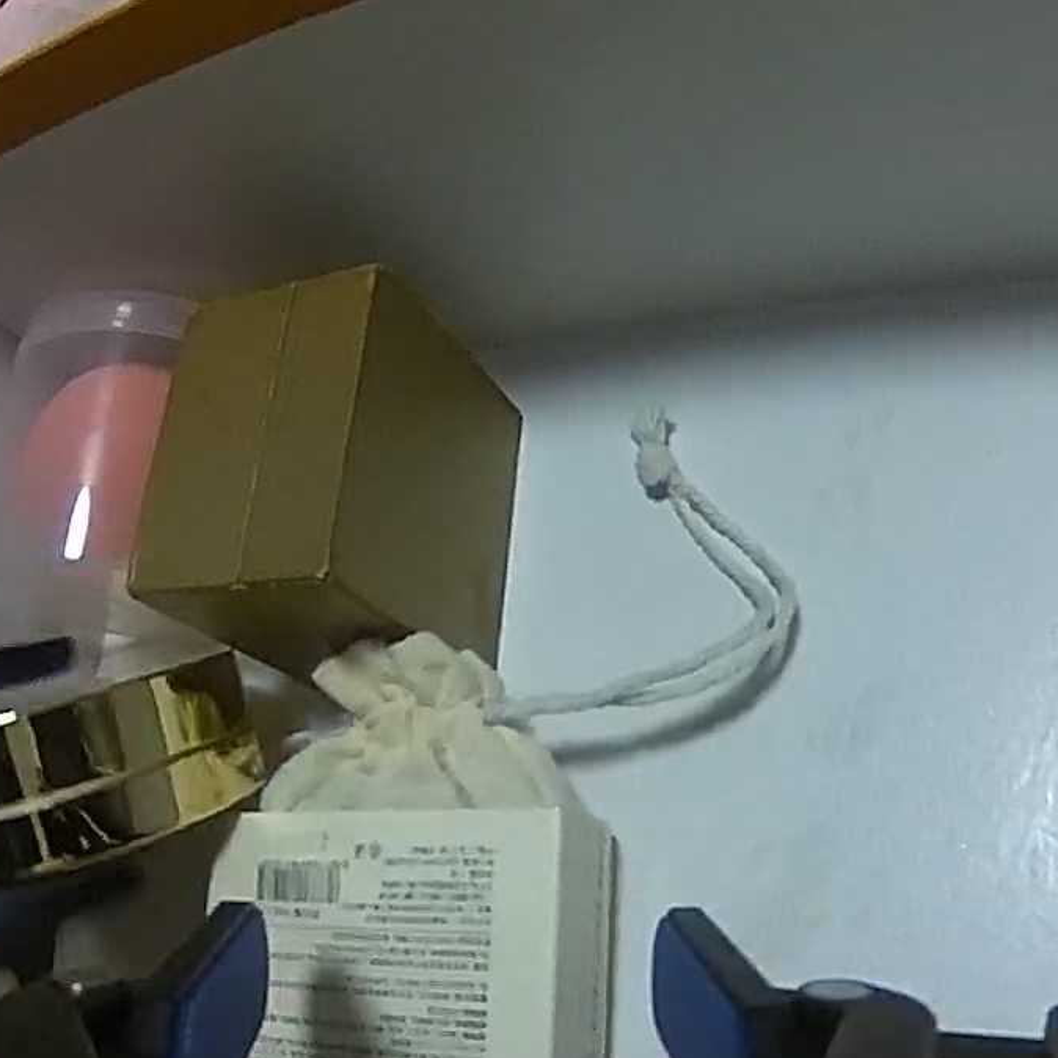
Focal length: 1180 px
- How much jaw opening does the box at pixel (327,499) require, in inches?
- 2.6 in
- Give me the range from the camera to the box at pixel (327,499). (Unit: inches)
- 7.1 in
